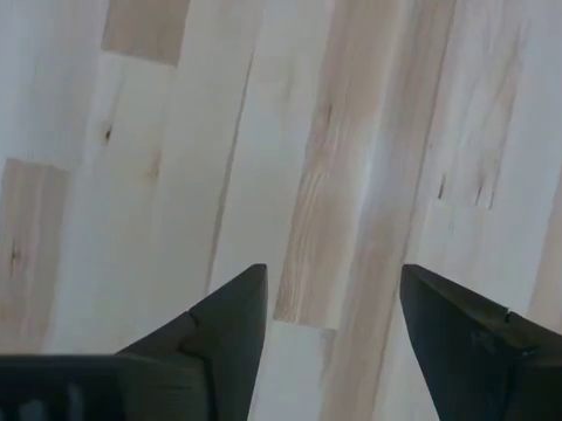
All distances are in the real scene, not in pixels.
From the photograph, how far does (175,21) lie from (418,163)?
0.176 meters

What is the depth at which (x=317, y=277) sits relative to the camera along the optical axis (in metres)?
0.248

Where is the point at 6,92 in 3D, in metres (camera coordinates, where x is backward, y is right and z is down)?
(-0.233, -0.163, -0.070)

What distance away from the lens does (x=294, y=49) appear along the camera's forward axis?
23.8cm

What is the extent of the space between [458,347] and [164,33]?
0.772ft

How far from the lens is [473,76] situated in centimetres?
24.4

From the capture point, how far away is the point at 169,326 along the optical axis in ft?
0.226

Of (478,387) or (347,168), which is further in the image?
(347,168)

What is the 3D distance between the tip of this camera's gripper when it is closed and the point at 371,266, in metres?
0.148

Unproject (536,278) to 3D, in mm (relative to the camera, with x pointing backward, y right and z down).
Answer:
(-254, 178, 48)

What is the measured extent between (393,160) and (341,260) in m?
0.073

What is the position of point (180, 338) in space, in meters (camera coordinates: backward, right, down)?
(-0.064, -0.017, 0.021)

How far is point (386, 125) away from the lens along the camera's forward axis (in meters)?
0.243

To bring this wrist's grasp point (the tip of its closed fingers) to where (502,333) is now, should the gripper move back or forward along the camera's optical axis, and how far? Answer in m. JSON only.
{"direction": "back", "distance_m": 0.045}

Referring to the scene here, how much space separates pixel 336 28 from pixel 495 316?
215 millimetres

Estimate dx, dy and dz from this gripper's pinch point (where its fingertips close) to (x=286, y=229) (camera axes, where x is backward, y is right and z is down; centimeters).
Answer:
(-13.6, -1.2, -0.7)

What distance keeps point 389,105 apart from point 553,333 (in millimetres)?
202

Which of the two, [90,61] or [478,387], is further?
[90,61]

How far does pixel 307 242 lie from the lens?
246 mm

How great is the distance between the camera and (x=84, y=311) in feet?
0.797

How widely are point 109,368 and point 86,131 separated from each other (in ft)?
0.765

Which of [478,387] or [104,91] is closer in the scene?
[478,387]

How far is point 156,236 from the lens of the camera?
242 mm

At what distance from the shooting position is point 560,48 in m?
0.245

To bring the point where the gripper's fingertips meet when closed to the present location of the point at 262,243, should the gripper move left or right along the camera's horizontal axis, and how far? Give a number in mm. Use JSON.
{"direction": "left", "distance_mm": 27}
